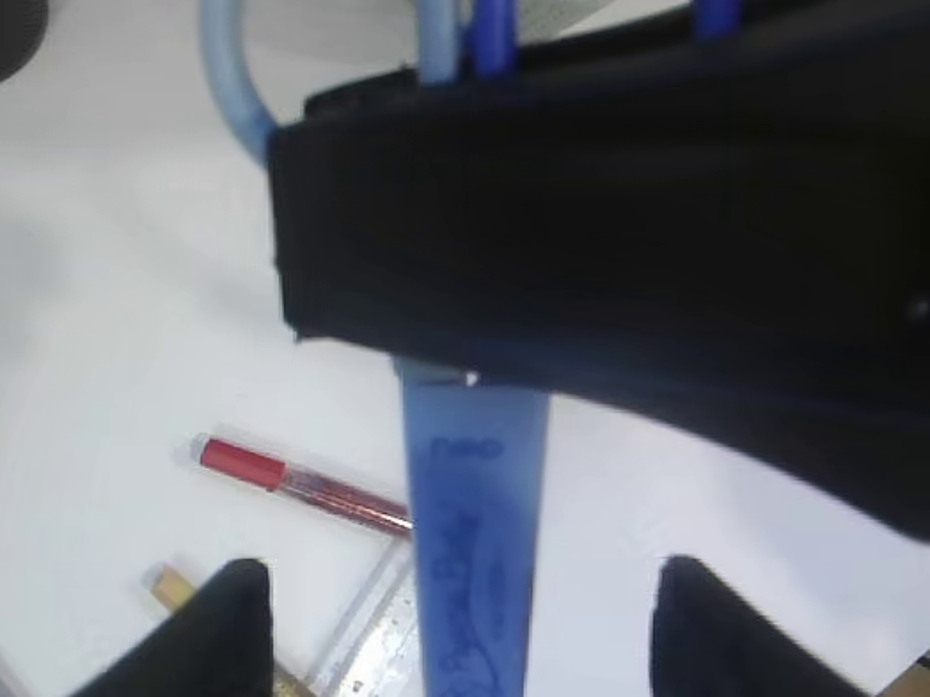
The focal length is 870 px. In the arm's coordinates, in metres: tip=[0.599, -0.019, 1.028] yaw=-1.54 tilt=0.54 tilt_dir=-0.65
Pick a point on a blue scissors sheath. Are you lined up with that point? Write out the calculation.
Blue scissors sheath: pixel (474, 596)
Where the gripper would land: (465, 617)
Offset right in the image ≈ -0.003 m
Offset up in the image ≈ 0.005 m
Image right, in the arm's axes = (cos(yaw), sin(yaw)) = (cos(-1.54), sin(-1.54)) = (0.031, -1.000)
Image up, in the arm's axes = (-sin(yaw), cos(yaw)) = (1.000, 0.031)
Move = offset right × image right + offset up × image up = -0.003 × (0.031, -1.000) + 0.005 × (1.000, 0.031) = (0.005, 0.003) m
New position = tip + move = (0.599, -0.019) + (0.005, 0.003) = (0.604, -0.016) m
Distance to move = √(0.005² + 0.003²) = 0.006 m
Lined up (within 0.02 m)? 0.006 < 0.02, so yes
